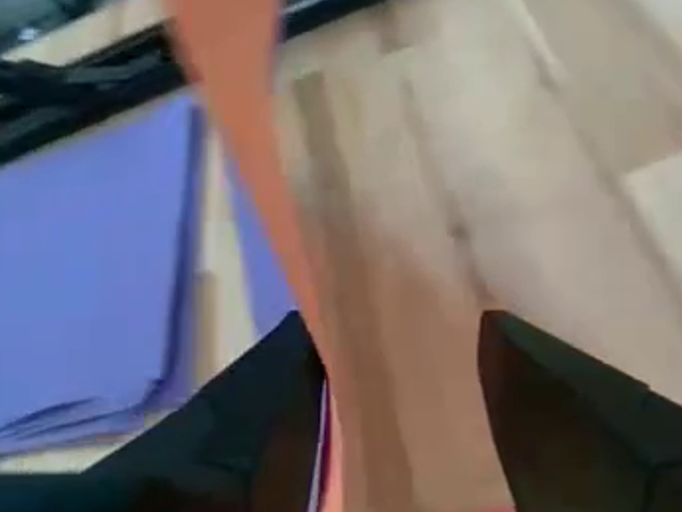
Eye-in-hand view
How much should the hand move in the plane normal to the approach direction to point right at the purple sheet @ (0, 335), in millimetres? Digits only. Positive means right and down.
(-229, 147)
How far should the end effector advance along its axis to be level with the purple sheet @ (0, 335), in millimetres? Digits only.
260
